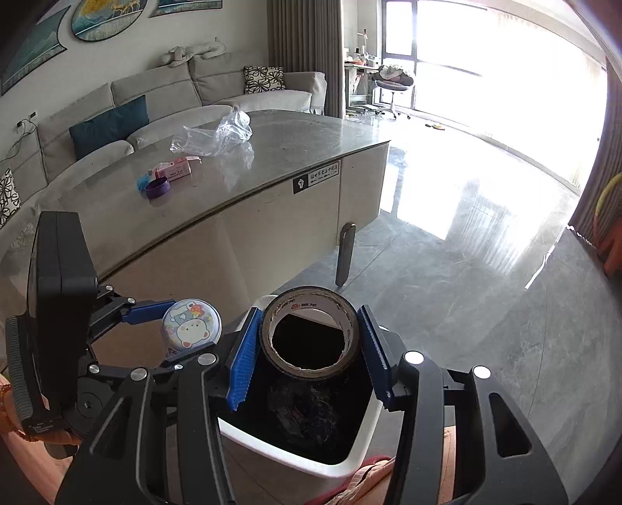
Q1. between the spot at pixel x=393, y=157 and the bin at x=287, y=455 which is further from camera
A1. the spot at pixel x=393, y=157

